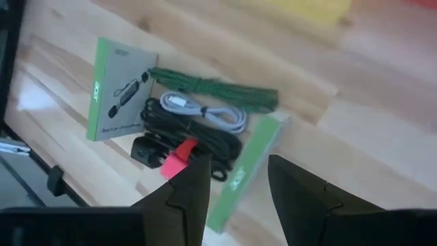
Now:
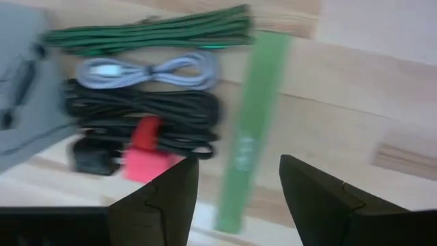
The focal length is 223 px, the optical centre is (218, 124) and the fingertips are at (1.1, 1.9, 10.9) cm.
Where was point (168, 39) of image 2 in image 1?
[221, 95]
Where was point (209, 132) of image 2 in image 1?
[227, 163]
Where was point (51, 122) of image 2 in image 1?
[132, 121]
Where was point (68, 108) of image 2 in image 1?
[144, 115]
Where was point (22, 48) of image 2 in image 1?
[139, 75]
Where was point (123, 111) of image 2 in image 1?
[176, 129]
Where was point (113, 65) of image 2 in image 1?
[182, 99]
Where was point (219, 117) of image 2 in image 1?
[236, 155]
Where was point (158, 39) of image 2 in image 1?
[215, 93]
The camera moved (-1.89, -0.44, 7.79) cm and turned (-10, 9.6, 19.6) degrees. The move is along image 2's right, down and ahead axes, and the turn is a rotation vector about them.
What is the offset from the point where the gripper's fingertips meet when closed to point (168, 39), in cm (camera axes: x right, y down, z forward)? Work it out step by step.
Same point in image 1: (221, 95)
Lens distortion: small
With the camera's turn undone = (221, 95) rotated by (10, -9.6, -19.6) degrees = (166, 61)
Shift in y = 61 − 39 = 22 px
Pixels from centre = 61 − 124 = -63 px
Depth = (focal length × move down − pixels from centre × move ahead) ÷ shift = (223 × (-0.44) − (-63) × 7.79) ÷ 22 = (-98.12 − (-490.77)) ÷ 22 = 392.65 ÷ 22 = 17.8 cm
Right of the camera = (x − centre x) × depth ÷ focal length = (168 − 218) × 17.8 ÷ 223 = -4.0 cm
Down from the camera = (y − centre y) × depth ÷ focal length = (39 − 124) × 17.8 ÷ 223 = -6.8 cm
Offset = (right, down, depth) − fingertips = (-4.0, -6.8, 17.8) − (1.1, 1.9, 10.9) = (-5.1, -8.7, 6.9) cm
Between the fingers? no
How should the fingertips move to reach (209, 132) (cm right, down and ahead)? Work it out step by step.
Same point in image 1: (227, 163)
Lens distortion: small
With the camera's turn undone = (227, 163) rotated by (10, -9.6, -19.6) degrees = (196, 126)
Shift in x = 196 − 209 = -13 px
Pixels from centre = 196 − 218 = -22 px
Depth = (focal length × move right − pixels from centre × move ahead) ÷ shift = (223 × (-1.89) − (-22) × 7.79) ÷ (-13) = (-421.47 − (-171.38)) ÷ (-13) = -250.09 ÷ (-13) = 19.2 cm
Right of the camera = (x − centre x) × depth ÷ focal length = (209 − 218) × 19.2 ÷ 223 = -0.8 cm
Down from the camera = (y − centre y) × depth ÷ focal length = (132 − 124) × 19.2 ÷ 223 = 0.7 cm
Offset = (right, down, depth) − fingertips = (-0.8, 0.7, 19.2) − (1.1, 1.9, 10.9) = (-1.9, -1.2, 8.3) cm
Between the fingers? no
